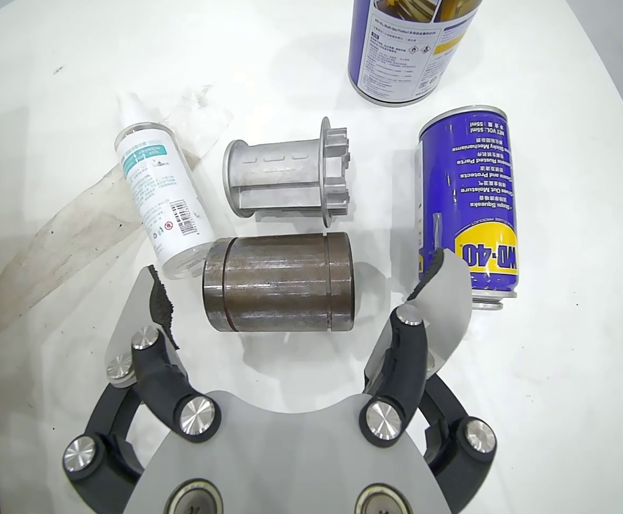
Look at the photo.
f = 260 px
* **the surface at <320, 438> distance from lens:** 5.7 centimeters
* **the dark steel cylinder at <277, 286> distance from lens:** 10.7 centimeters
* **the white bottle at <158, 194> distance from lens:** 14.0 centimeters
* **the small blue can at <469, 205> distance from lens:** 11.9 centimeters
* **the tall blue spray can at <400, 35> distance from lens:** 11.9 centimeters
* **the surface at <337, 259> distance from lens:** 10.9 centimeters
